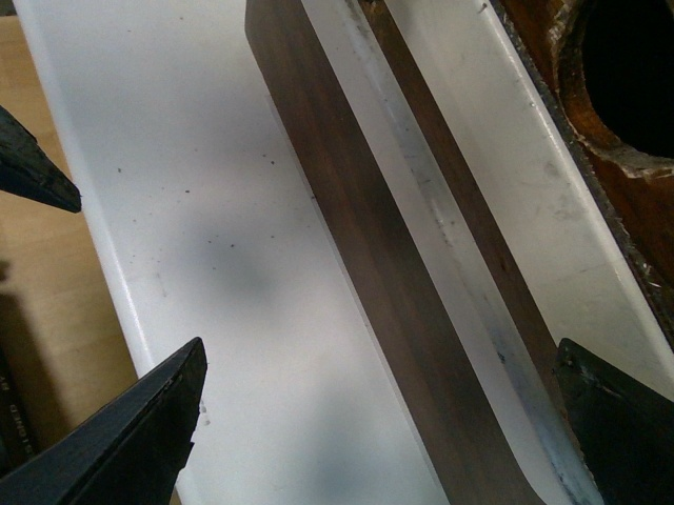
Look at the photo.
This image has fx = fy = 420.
How far is the point at <351, 324> to the point at <193, 347> (cm)? Answer in a sentence.
The point at <351, 324> and the point at <193, 347> are 15.7 cm apart.
How far is the point at <524, 296> to the point at <627, 214> (cm)? Answer in a sentence.
The point at <524, 296> and the point at <627, 214> are 3.5 cm apart.
How far is the point at <567, 335> to the point at <238, 255> (cm)? Answer in a sentence.
The point at <567, 335> and the point at <238, 255> are 17.6 cm apart.
